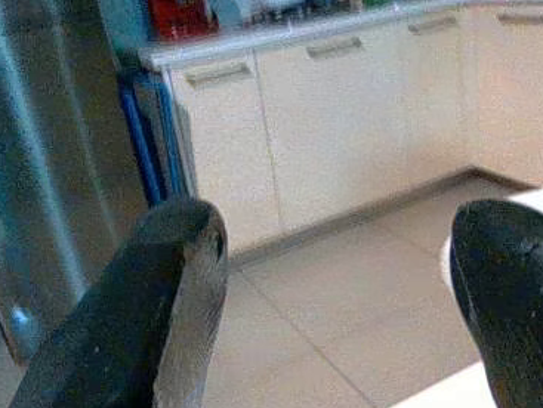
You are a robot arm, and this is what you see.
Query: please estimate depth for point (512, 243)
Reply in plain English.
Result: Around 7.9 centimetres.
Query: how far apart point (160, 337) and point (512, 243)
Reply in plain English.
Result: About 4.7 centimetres apart.
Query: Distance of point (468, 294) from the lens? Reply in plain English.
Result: It's about 9.4 centimetres away.
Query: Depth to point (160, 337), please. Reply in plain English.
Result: 6.6 centimetres.
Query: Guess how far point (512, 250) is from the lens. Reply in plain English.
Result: 7.8 centimetres, roughly.
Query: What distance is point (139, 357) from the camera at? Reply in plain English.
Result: I'd say 6.3 centimetres.
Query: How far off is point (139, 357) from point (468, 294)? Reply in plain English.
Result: About 5.4 centimetres apart.
